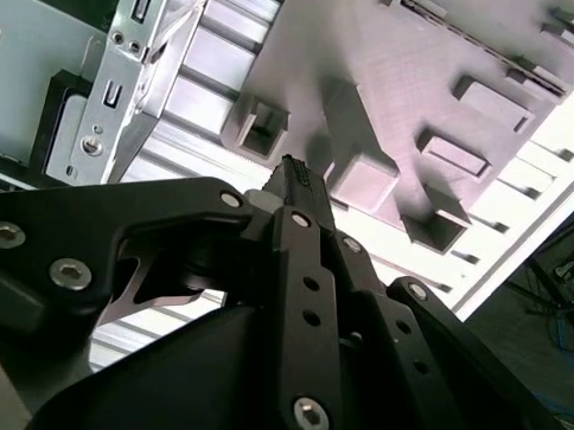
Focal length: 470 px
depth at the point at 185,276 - 4.3 inches.
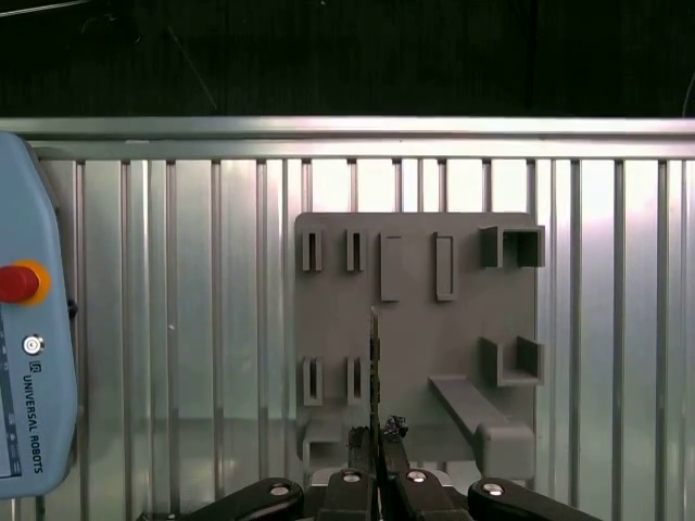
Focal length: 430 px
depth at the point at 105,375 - 14.8 inches.
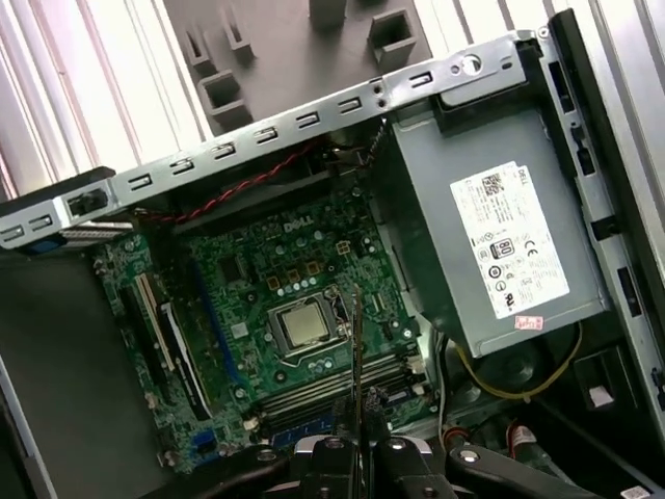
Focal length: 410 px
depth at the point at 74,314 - 12.3 inches.
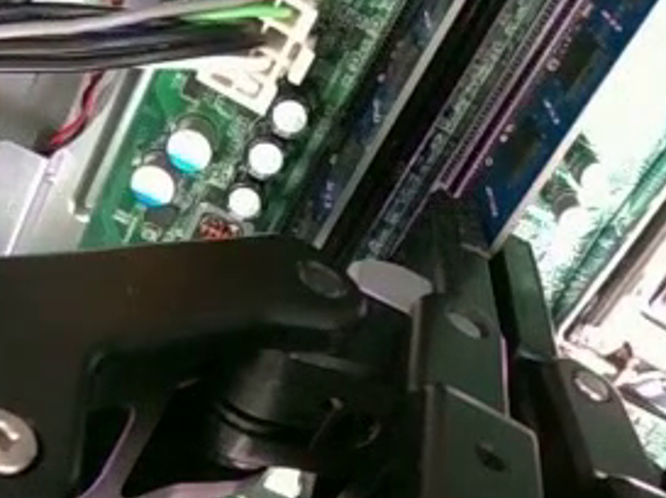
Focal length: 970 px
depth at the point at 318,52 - 6.6 inches.
